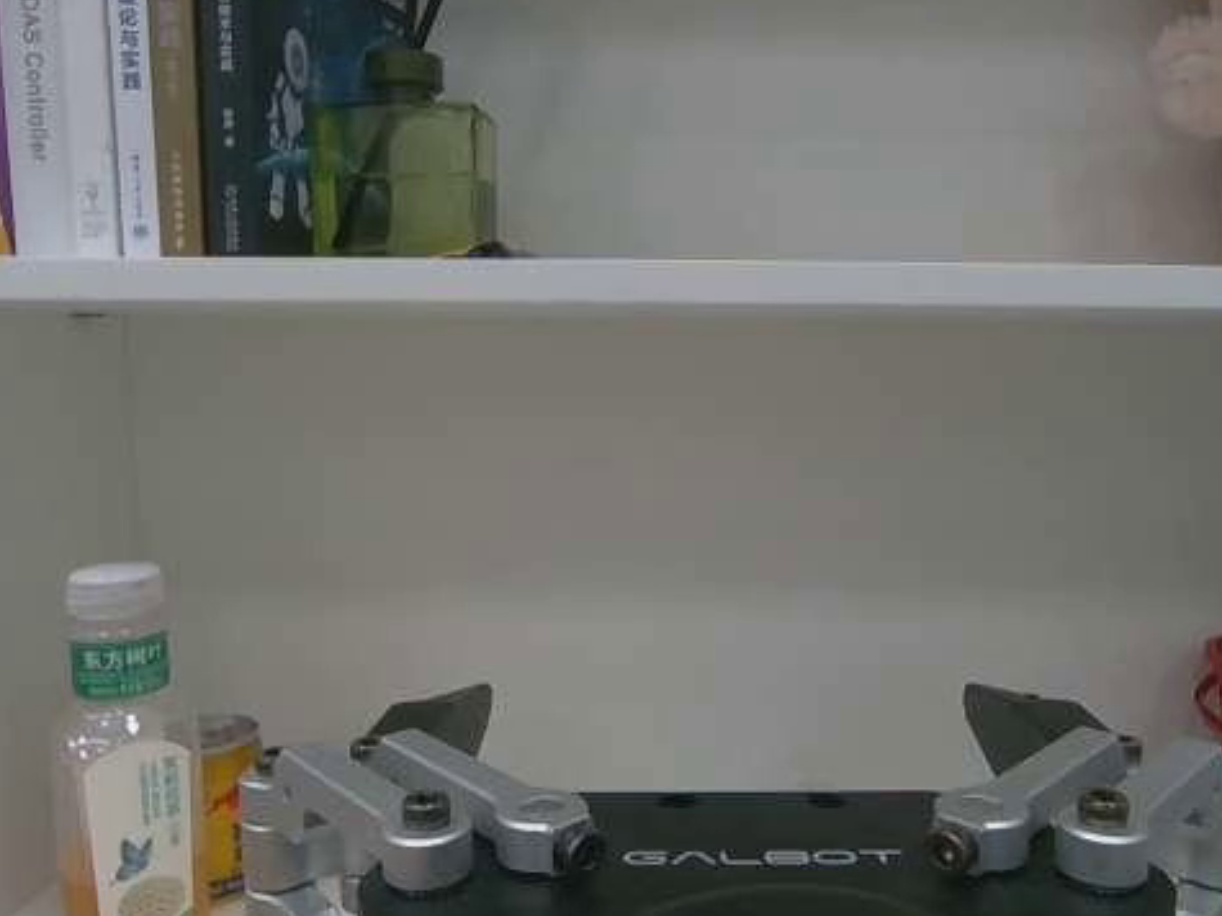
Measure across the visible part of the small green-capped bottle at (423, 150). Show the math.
Real size: about 9.3 cm
Opposite edges: (312, 150), (495, 150)
Size in pixels = 495 - 312 = 183 px
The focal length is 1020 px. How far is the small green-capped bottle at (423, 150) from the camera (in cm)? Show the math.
Distance from the camera = focal length * real size / size in pixels = 1020 * 9.3 / 183 = 51.8 cm
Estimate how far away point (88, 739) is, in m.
0.46
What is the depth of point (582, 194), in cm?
65.3
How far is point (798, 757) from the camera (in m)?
0.70
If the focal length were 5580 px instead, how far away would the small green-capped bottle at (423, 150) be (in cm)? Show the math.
Distance from the camera = focal length * real size / size in pixels = 5580 * 9.3 / 183 = 283.6 cm
